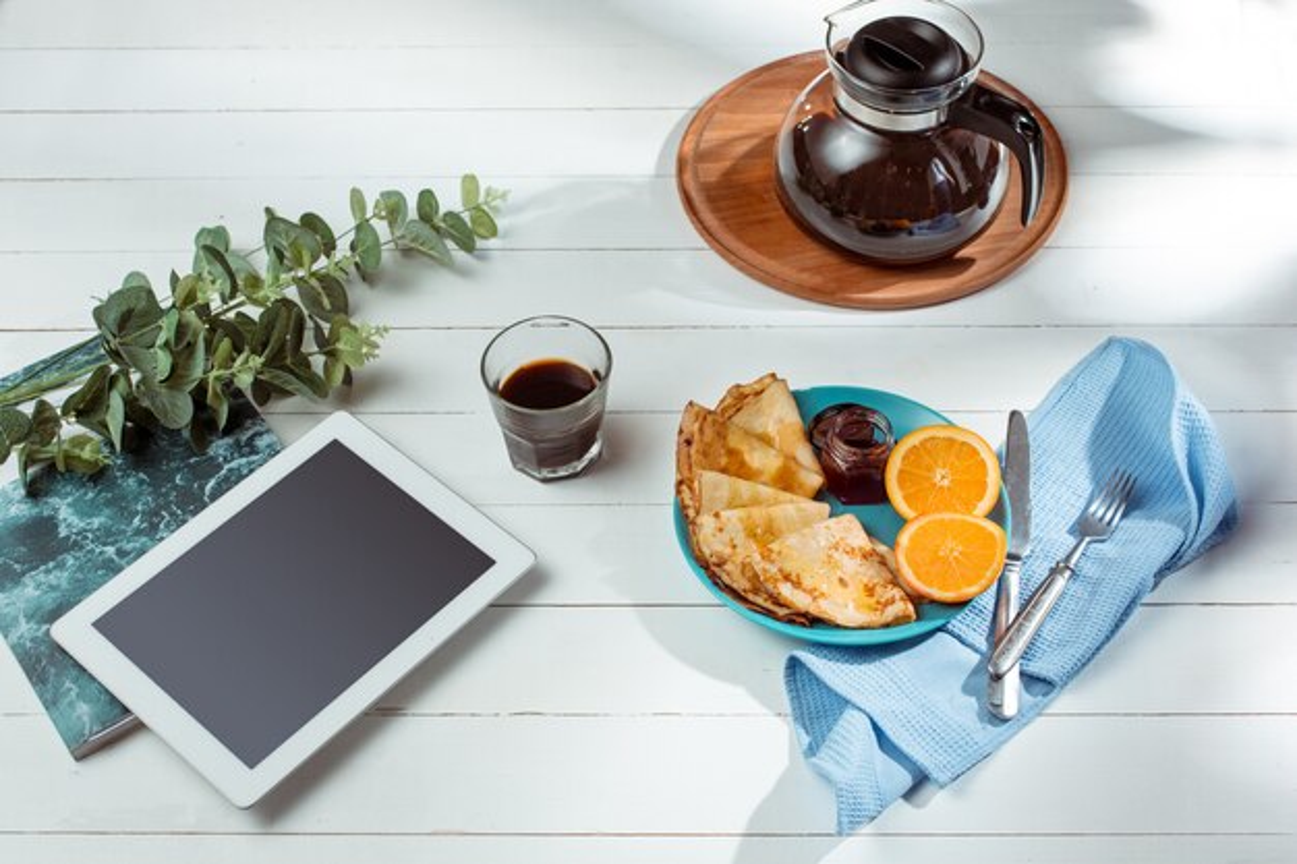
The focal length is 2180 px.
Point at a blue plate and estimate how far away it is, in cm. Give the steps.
Location: (869, 516)
Endpoints: (811, 641), (894, 396)
Size in pixels = √((894 - 811)² + (641 - 396)²) = 259 px
Actual size ≈ 16.2 cm
Depth = focal length × actual size / size in pixels = 2180 × 16.2 / 259 = 136.4 cm
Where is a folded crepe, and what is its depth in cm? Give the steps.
Location: (831, 577)
Endpoints: (759, 550), (912, 606)
Size in pixels = √((912 - 759)² + (606 - 550)²) = 163 px
Actual size ≈ 9.5 cm
Depth = focal length × actual size / size in pixels = 2180 × 9.5 / 163 = 127.1 cm
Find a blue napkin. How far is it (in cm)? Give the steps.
Location: (947, 672)
Endpoints: (840, 829), (1196, 402)
Size in pixels = √((1196 - 840)² + (829 - 402)²) = 556 px
Actual size ≈ 33.1 cm
Depth = focal length × actual size / size in pixels = 2180 × 33.1 / 556 = 129.8 cm
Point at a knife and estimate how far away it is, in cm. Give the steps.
Location: (1012, 560)
Endpoints: (1001, 717), (1022, 415)
Size in pixels = √((1022 - 1001)² + (717 - 415)²) = 303 px
Actual size ≈ 18.2 cm
Depth = focal length × actual size / size in pixels = 2180 × 18.2 / 303 = 130.9 cm
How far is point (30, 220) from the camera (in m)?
1.543
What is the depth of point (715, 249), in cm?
151.0
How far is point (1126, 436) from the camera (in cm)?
136.1
